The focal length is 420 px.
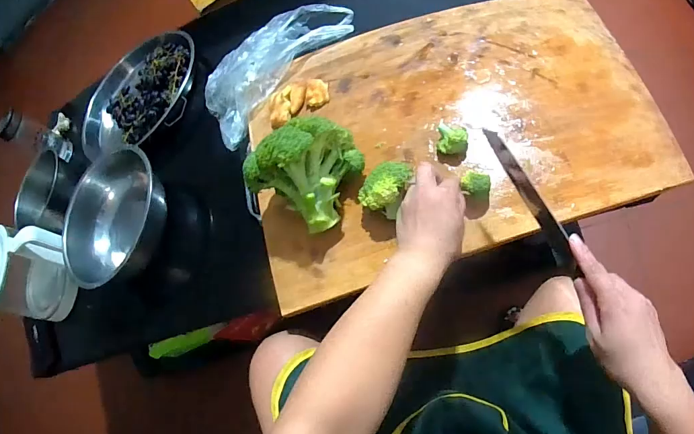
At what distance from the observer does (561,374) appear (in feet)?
1.314

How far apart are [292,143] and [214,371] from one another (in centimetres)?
84.4

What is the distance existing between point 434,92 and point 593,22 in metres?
0.296

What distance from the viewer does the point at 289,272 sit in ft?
1.711

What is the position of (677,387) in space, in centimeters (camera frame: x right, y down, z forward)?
(26.4, 13.5, 23.6)

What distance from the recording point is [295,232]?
21.11 inches

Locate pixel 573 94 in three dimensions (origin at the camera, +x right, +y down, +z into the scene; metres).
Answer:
(0.295, -0.179, 0.488)

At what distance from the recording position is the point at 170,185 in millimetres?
685

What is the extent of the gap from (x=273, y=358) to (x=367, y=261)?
174 millimetres

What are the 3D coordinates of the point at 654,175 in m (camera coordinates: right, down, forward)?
(0.384, -0.069, 0.422)

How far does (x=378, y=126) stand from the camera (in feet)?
1.806

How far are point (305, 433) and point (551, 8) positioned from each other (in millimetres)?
661

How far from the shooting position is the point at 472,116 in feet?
1.685

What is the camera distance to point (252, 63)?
59.7 cm

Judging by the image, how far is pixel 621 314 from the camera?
0.269 m

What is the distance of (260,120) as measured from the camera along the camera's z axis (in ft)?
1.993
